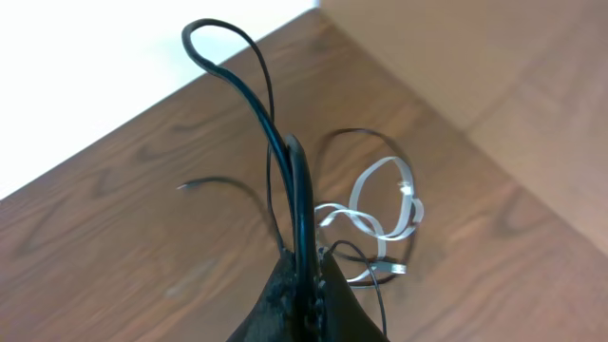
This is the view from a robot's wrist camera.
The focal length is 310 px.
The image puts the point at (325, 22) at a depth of 65.6 cm.
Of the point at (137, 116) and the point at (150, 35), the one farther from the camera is the point at (137, 116).
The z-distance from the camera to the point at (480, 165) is 52.3 cm.
